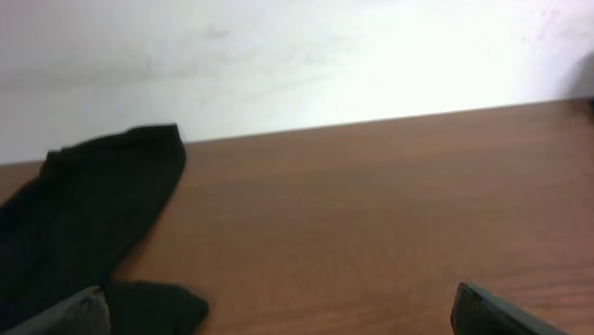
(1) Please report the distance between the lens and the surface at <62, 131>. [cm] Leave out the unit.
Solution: 58.5
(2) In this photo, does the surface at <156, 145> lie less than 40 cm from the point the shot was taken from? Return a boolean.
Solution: false
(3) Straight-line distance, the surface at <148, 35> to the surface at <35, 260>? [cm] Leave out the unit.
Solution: 35.2
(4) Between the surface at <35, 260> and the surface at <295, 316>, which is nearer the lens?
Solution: surface at <295, 316>
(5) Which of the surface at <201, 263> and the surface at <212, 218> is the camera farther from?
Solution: surface at <212, 218>
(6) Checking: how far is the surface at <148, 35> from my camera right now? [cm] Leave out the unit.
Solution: 53.2
